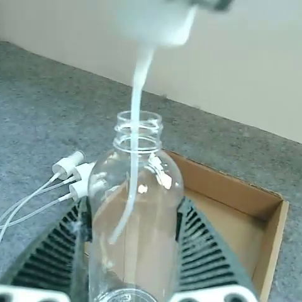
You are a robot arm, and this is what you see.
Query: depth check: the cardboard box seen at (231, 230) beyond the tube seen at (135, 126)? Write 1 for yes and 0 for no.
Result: 1
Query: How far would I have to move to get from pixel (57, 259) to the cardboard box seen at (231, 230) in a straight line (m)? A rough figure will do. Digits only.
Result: 0.25
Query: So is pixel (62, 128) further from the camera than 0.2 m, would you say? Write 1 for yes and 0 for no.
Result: 1
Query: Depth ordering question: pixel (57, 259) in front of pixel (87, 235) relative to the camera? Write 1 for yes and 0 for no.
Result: 1
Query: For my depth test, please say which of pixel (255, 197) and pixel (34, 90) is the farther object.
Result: pixel (34, 90)
